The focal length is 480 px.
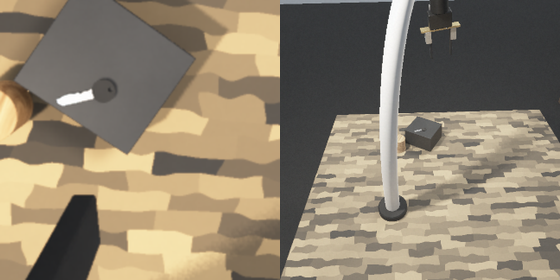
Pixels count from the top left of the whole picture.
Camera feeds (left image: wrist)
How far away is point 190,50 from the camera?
0.465m

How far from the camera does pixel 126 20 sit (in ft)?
1.293

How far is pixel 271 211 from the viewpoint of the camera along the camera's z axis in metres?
0.500

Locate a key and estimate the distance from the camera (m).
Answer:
[96,93], 0.406 m

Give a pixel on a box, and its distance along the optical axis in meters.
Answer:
[109,54], 0.401 meters

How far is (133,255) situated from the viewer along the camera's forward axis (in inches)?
20.32
